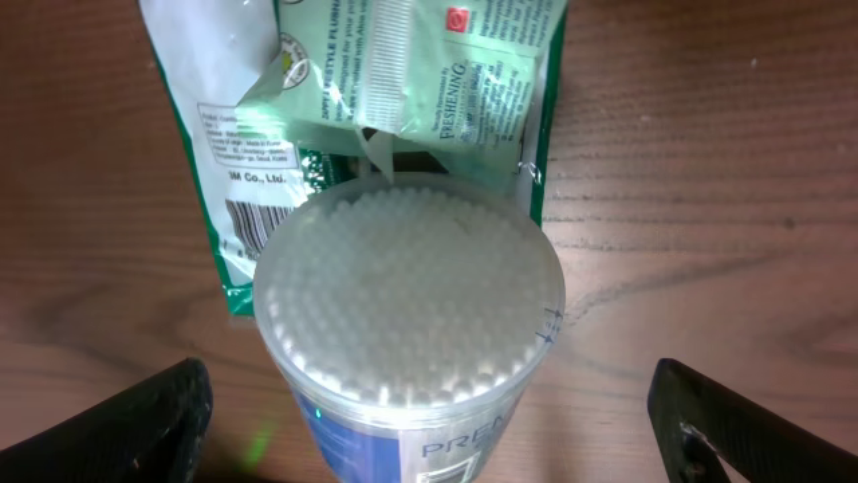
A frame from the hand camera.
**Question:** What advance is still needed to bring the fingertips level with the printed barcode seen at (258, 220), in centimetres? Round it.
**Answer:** about 9 cm

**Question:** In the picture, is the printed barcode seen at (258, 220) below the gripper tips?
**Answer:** no

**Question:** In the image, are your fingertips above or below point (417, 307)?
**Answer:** below

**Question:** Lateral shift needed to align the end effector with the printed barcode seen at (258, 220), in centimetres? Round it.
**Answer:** left by 7 cm

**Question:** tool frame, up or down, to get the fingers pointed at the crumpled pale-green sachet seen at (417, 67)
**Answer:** up

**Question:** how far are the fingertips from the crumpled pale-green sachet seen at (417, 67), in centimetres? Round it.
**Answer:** about 8 cm

